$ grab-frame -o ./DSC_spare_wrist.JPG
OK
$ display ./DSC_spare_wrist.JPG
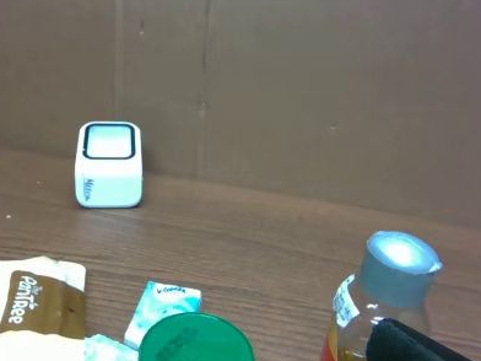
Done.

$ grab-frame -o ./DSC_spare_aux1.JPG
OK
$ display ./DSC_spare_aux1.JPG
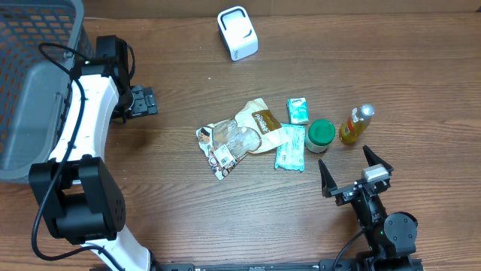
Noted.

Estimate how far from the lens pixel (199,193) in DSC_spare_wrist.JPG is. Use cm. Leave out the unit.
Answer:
60.2
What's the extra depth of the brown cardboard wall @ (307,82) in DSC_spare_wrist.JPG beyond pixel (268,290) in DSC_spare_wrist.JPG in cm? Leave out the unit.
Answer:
16.2
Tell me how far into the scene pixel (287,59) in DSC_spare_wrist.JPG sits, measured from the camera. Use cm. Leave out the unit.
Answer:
56.4
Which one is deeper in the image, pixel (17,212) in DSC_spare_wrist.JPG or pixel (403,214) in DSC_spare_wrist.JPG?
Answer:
pixel (403,214) in DSC_spare_wrist.JPG
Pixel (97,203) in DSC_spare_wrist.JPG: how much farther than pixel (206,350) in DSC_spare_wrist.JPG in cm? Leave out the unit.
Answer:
29.6
